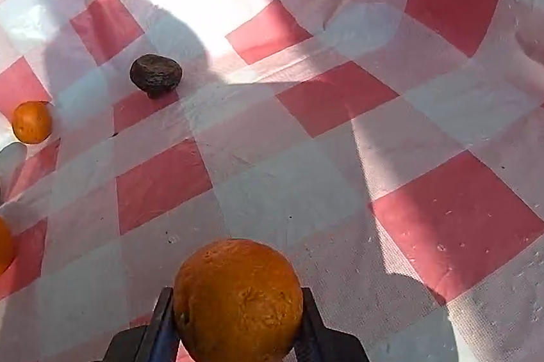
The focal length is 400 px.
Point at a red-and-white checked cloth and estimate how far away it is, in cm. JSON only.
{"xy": [440, 19], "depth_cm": 19.9}
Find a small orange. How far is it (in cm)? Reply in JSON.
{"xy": [237, 302], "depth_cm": 9.7}
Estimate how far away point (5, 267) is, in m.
0.225
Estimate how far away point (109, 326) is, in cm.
16.8
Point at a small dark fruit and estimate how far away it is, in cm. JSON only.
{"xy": [155, 74], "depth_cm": 28.6}
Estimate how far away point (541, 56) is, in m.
0.154
